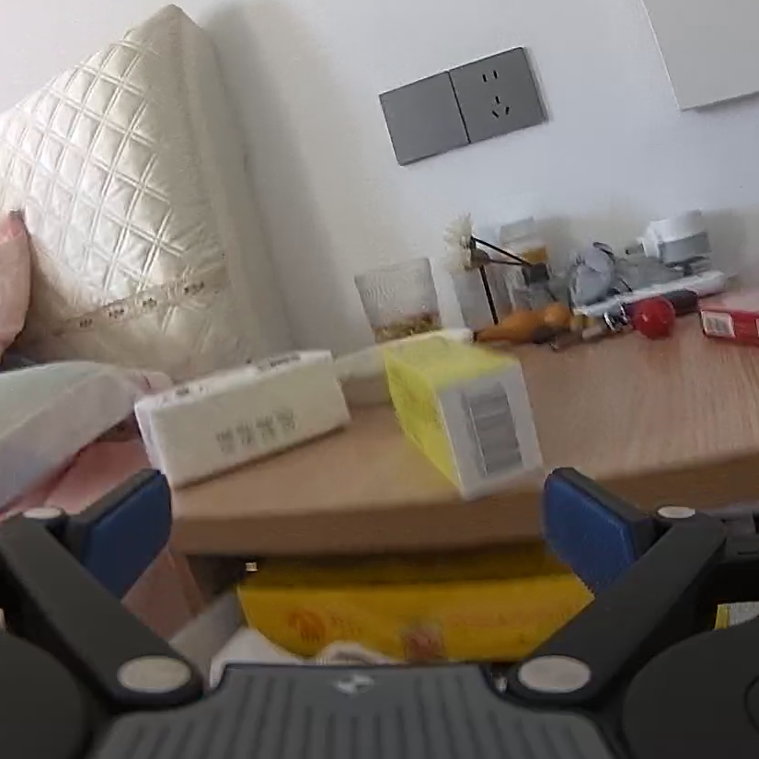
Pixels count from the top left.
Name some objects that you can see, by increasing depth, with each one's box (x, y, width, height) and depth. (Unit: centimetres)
yellow box: [385, 338, 157, 159], 28.3 cm
yellow box: [237, 544, 355, 117], 32.2 cm
white box: [135, 351, 215, 136], 43.0 cm
red ball: [631, 296, 45, 43], 46.1 cm
clear glass cup: [355, 258, 86, 84], 67.2 cm

